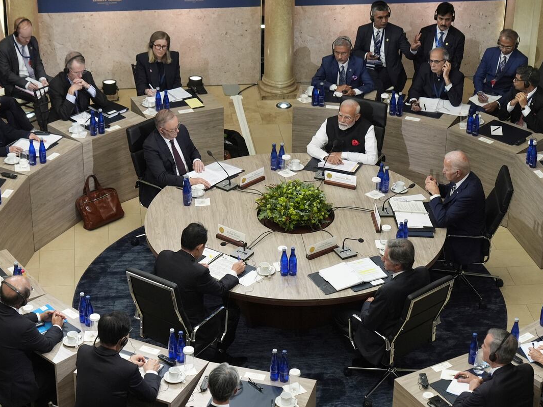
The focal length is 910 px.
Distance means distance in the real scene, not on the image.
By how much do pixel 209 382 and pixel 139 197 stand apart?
4.06m

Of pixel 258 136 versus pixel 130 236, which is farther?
pixel 258 136

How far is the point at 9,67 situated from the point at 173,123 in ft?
9.52

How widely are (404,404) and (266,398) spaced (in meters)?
0.95

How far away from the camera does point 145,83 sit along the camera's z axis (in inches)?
417

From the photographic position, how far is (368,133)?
924 centimetres

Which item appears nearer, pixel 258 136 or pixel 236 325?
pixel 236 325

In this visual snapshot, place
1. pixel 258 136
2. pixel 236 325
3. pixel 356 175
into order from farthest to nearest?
pixel 258 136 → pixel 356 175 → pixel 236 325

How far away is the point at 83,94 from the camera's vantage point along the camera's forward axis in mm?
9881

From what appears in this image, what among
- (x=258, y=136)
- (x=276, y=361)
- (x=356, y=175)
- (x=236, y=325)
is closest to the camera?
(x=276, y=361)

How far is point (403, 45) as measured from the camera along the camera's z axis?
1131 cm

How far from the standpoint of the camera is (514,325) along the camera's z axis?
651 centimetres

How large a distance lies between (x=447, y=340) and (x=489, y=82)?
3911 mm

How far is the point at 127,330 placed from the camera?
581 cm

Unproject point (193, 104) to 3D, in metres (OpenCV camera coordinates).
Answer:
(-0.87, -1.10, 10.23)

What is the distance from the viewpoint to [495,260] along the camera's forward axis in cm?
906

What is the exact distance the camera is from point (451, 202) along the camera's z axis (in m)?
8.00

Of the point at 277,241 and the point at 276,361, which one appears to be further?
the point at 277,241

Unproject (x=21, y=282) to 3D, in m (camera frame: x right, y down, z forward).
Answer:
(-1.78, 0.56, 6.50)

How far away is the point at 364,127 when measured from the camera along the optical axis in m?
9.31

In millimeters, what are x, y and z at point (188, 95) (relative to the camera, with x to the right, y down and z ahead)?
(-947, -1232, 10446)

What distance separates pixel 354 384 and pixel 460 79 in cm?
438

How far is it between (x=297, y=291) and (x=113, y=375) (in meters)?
1.80
